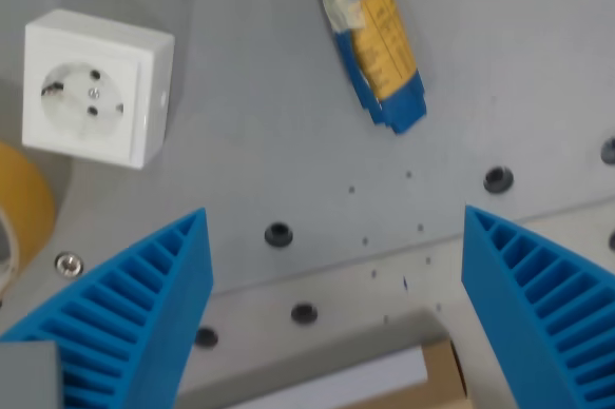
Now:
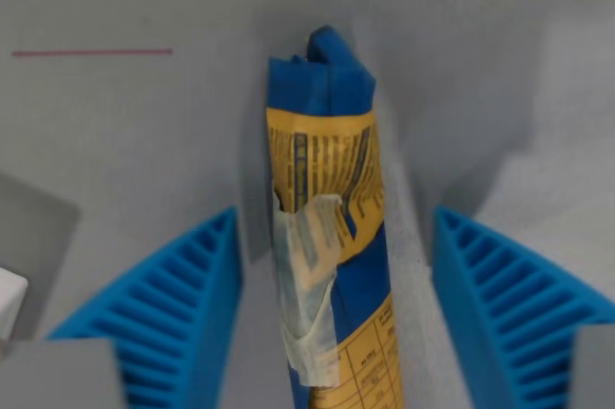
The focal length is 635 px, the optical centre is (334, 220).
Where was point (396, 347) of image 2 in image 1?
[399, 15]
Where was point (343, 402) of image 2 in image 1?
[371, 39]
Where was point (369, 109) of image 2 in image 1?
out of view
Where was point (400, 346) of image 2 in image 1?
[404, 24]
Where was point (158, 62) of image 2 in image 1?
out of view
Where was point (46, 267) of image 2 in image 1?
[181, 23]
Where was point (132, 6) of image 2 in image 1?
out of view
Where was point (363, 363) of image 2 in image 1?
[378, 15]
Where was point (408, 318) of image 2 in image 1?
[404, 2]
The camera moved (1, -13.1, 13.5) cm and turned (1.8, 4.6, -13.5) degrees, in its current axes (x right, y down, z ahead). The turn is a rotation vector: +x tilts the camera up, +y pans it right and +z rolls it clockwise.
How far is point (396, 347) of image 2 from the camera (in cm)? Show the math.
Match in image 1: (399, 15)
Lens distortion: small
Corrected for the turn = (399, 15) rotated by (-1.8, -4.6, 13.5) degrees = (391, 53)
Disparity in y = 53 - 347 = -294 px
Pixels from centre = 53 - 220 = -167 px
Depth = (focal length × move down - pixels from centre × move ahead) / disparity = (635 × (-13.1) - (-167) × 13.5) / (-294) = (-8318.5 - (-2254.5)) / (-294) = -6064 / (-294) = 20.6 cm
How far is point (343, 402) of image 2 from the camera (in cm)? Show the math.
Match in image 1: (371, 39)
Lens distortion: small
Corrected for the turn = (371, 39) rotated by (-1.8, -4.6, 13.5) degrees = (359, 68)
Disparity in y = 68 - 402 = -334 px
Pixels from centre = 68 - 220 = -152 px
Depth = (focal length × move down - pixels from centre × move ahead) / disparity = (635 × (-13.1) - (-152) × 13.5) / (-334) = (-8318.5 - (-2052)) / (-334) = -6266.5 / (-334) = 18.8 cm
